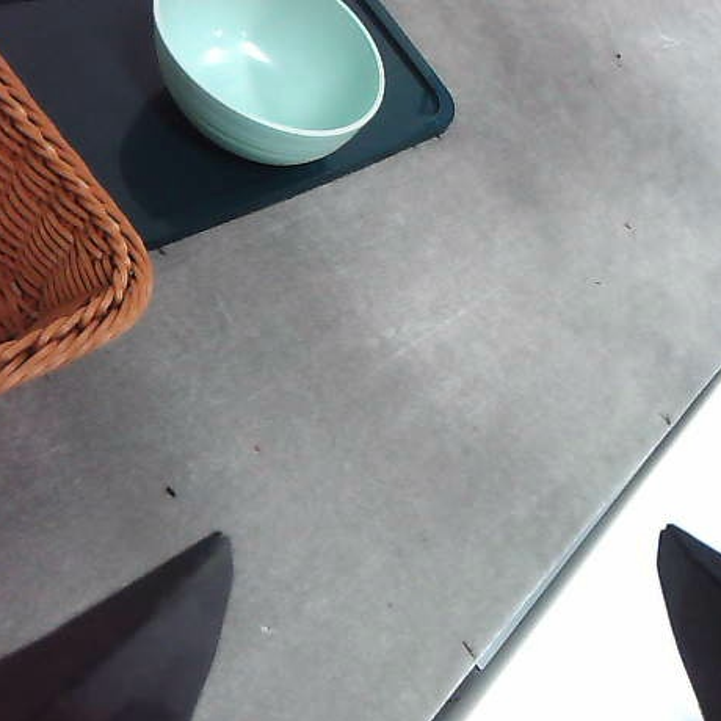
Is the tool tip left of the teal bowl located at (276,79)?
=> No
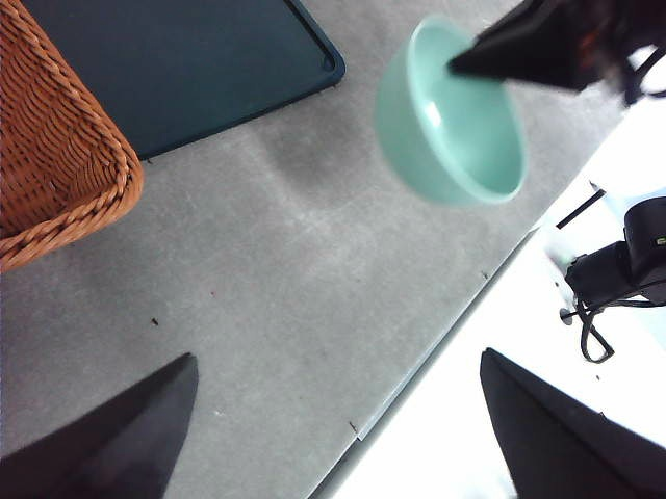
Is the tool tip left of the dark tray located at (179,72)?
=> No
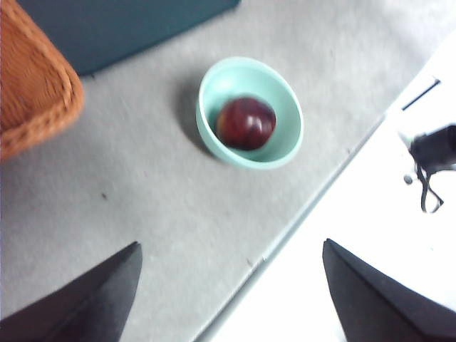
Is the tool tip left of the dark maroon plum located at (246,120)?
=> Yes
